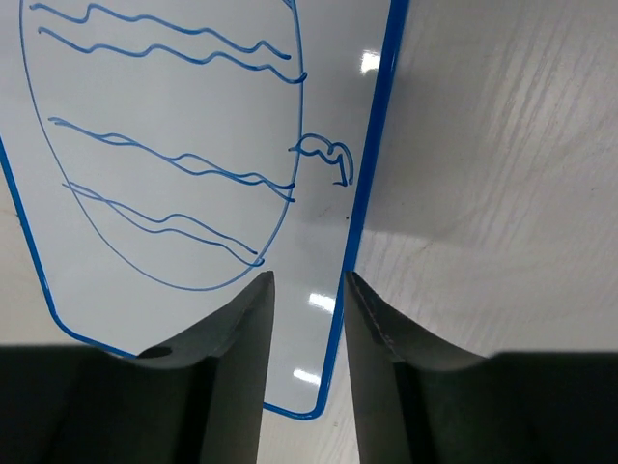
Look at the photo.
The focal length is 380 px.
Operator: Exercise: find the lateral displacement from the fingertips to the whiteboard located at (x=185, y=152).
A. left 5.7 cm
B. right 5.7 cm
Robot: A.
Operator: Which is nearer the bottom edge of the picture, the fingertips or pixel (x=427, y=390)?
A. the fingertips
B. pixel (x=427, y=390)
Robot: B.
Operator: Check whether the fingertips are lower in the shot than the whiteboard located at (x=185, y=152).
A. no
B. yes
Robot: B.
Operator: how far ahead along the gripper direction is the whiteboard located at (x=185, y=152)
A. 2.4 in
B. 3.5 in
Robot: A.
